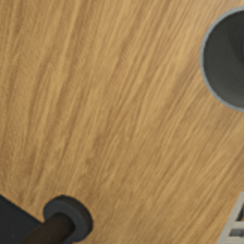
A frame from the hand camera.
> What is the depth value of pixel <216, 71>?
approx. 26.9 centimeters
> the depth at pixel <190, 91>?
approx. 38.7 centimeters
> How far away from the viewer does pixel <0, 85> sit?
approx. 56.1 centimeters
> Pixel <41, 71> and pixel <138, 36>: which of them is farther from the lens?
pixel <41, 71>
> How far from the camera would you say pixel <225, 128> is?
approx. 37.5 centimeters
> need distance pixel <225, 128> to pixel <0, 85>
approx. 35.9 centimeters
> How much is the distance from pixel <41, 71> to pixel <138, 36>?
approx. 16.9 centimeters
